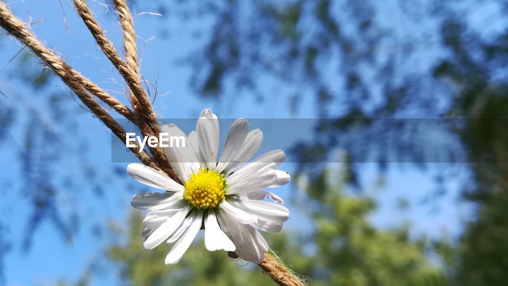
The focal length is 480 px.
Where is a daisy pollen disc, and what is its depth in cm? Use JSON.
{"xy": [204, 189], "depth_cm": 12.1}
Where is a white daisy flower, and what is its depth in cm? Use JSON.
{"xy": [214, 192], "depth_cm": 12.1}
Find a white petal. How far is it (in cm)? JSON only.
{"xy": [208, 137], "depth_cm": 12.6}
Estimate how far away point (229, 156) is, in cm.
12.6
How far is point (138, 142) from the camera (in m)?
0.13
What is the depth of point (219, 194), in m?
0.12
